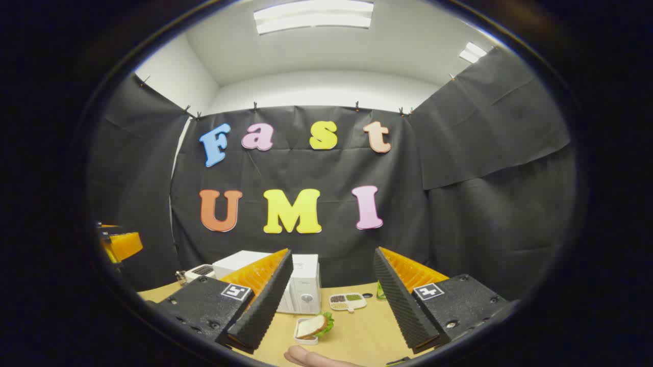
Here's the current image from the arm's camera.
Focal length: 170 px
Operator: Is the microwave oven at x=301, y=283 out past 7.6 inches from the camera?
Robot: yes
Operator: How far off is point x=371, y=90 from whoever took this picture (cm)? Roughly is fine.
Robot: 169 centimeters
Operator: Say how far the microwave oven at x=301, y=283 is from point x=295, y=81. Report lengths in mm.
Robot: 2311 millimeters
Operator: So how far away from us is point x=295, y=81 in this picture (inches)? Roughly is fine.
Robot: 66 inches
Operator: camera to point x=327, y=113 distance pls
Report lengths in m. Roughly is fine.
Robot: 1.17 meters
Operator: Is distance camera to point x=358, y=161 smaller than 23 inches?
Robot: no
